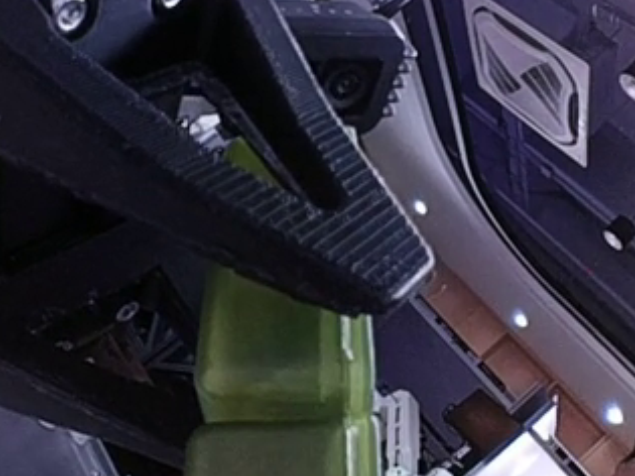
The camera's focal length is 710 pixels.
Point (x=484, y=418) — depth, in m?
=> 3.21 metres
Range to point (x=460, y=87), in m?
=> 4.84 metres
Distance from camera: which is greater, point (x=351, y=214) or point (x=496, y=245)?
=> Point (x=496, y=245)
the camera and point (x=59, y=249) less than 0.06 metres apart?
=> No
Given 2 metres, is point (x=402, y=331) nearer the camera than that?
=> No
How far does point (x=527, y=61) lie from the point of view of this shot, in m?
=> 3.85 metres
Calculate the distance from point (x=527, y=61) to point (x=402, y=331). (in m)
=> 1.66 metres
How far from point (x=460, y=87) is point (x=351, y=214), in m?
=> 4.96 metres
